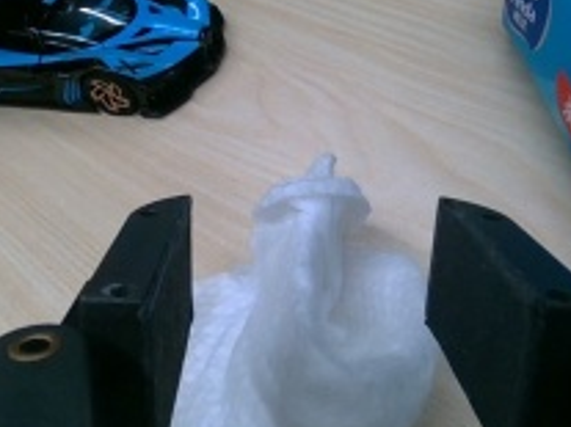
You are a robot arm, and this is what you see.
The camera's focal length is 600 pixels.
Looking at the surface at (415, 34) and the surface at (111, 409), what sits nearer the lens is the surface at (111, 409).
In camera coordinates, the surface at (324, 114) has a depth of 21 cm.
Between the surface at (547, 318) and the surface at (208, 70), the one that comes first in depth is the surface at (547, 318).
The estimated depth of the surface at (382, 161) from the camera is 20 cm.
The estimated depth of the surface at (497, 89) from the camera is 21 cm.
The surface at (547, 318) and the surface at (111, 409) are 5 cm apart.
